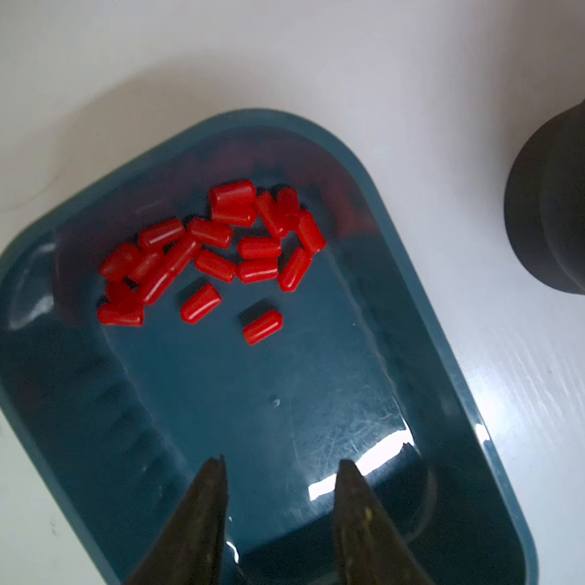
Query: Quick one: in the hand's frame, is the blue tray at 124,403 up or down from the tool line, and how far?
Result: down by 4.7 cm
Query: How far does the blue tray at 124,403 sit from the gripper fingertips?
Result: 12.4 cm
